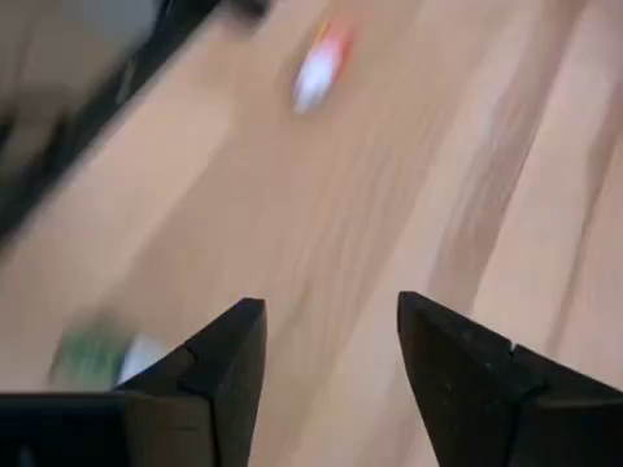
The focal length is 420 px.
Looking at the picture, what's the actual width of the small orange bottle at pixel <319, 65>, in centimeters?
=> 1.9 centimeters
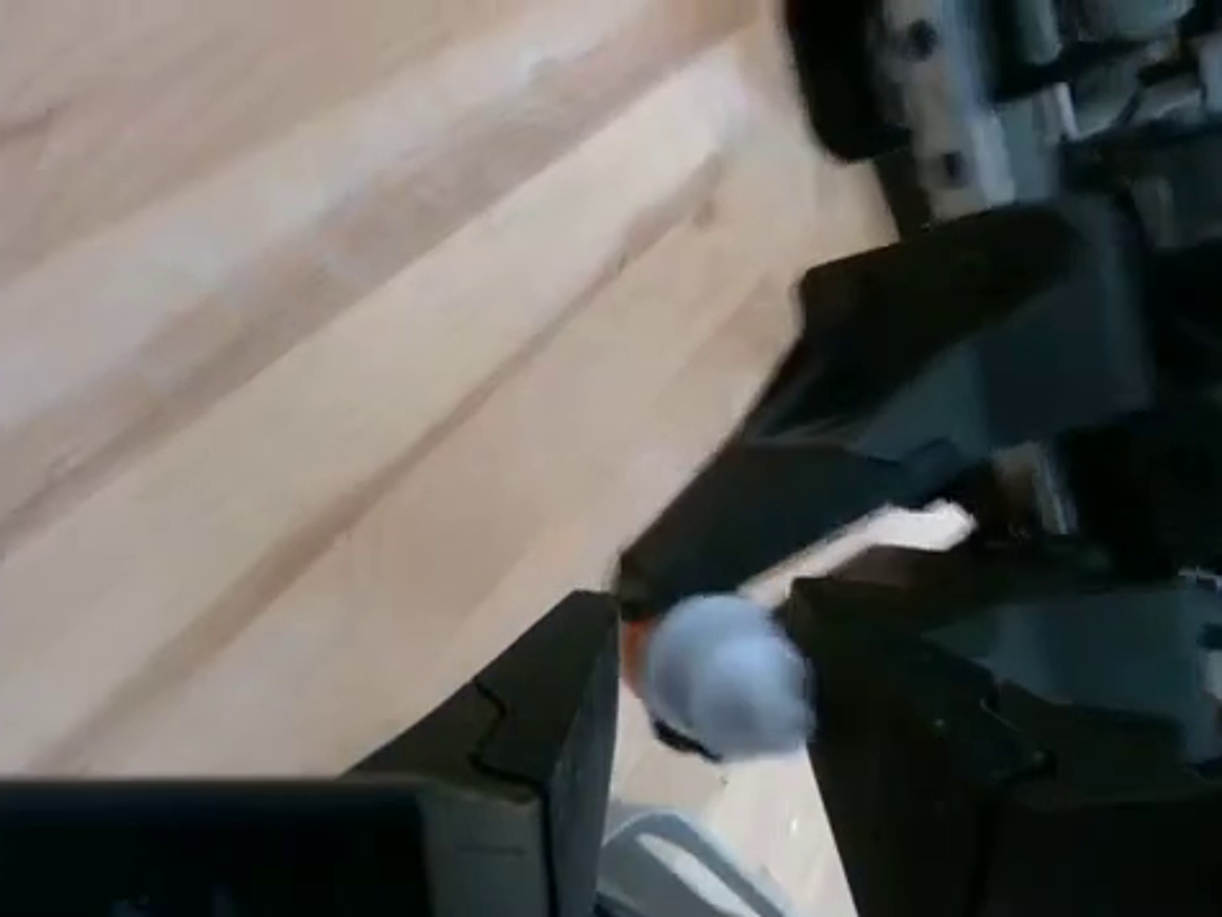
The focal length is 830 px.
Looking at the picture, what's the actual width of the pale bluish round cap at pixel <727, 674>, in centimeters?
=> 1.9 centimeters
